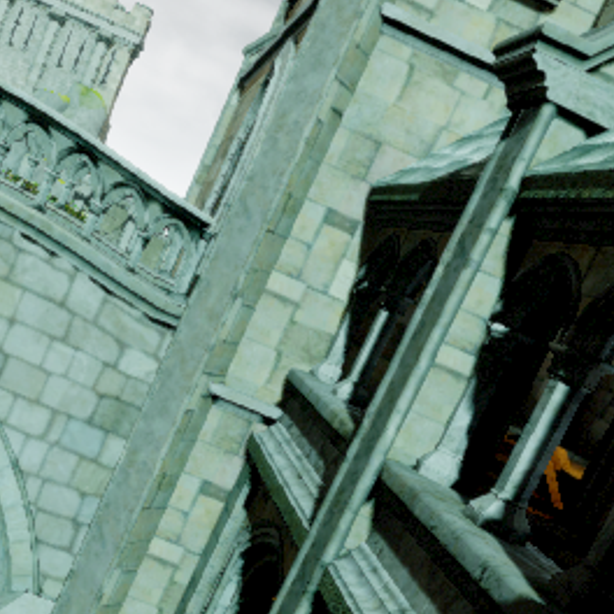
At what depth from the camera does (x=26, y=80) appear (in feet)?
141

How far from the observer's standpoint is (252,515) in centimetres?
871

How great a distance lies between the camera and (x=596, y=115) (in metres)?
5.88

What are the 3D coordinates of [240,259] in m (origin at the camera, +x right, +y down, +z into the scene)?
(-0.81, -0.54, 8.57)

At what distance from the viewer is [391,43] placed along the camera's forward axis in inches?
356

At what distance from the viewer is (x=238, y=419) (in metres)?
9.21

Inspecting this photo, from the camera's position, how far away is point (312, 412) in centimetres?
802

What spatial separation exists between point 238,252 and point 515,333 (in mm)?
3625

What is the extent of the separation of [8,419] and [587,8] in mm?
8395

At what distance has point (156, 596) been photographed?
365 inches

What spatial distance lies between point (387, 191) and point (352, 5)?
206 cm

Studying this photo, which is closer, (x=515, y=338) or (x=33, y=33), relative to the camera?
(x=515, y=338)

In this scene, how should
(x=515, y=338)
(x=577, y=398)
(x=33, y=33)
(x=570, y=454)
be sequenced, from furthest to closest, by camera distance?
(x=33, y=33) → (x=570, y=454) → (x=515, y=338) → (x=577, y=398)

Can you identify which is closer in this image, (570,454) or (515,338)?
(515,338)

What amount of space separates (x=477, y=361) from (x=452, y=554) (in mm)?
1761

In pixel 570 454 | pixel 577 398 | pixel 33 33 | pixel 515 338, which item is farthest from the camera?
pixel 33 33

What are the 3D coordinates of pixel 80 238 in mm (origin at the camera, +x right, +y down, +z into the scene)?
(-2780, -836, 8720)

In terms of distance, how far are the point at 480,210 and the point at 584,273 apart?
1094 mm

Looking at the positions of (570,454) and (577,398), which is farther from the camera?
(570,454)

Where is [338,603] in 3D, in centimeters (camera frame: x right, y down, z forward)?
(18, 214, 550)

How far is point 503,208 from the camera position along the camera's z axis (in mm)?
5848

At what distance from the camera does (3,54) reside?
4254 cm

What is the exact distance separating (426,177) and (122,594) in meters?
6.13
